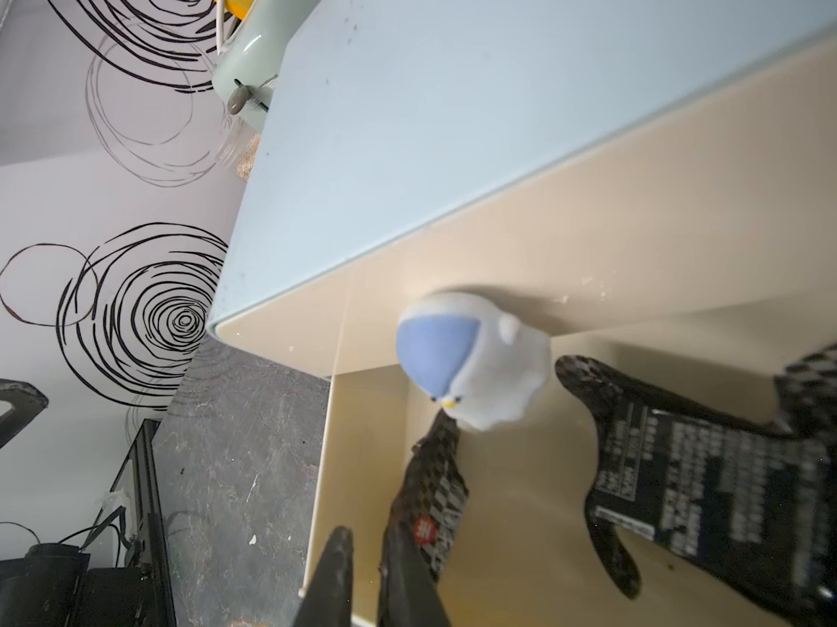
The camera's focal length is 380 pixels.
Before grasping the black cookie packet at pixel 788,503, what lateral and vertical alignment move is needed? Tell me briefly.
90 mm to the right and 17 mm up should do it.

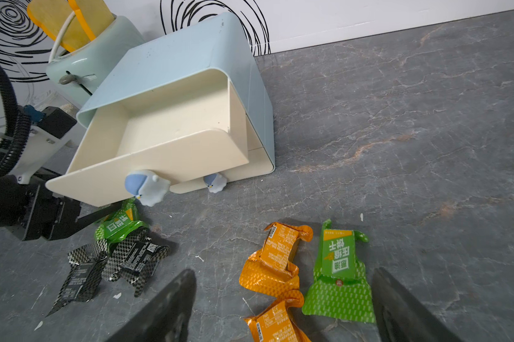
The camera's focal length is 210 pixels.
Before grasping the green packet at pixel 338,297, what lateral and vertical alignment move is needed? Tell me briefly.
49 mm to the right and 105 mm down should do it.

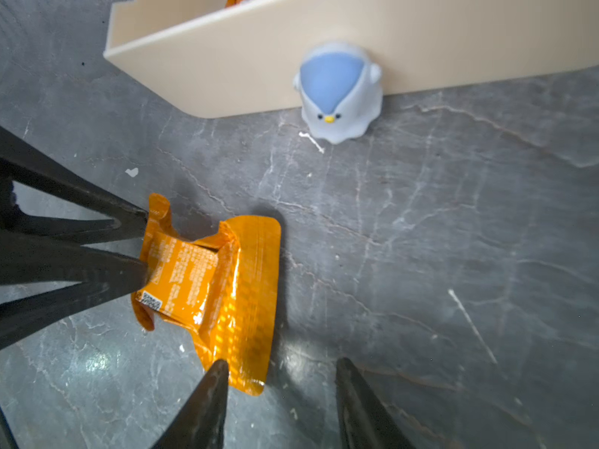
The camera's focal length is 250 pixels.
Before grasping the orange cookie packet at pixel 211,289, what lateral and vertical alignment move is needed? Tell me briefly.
31 mm to the left and 17 mm up should do it.

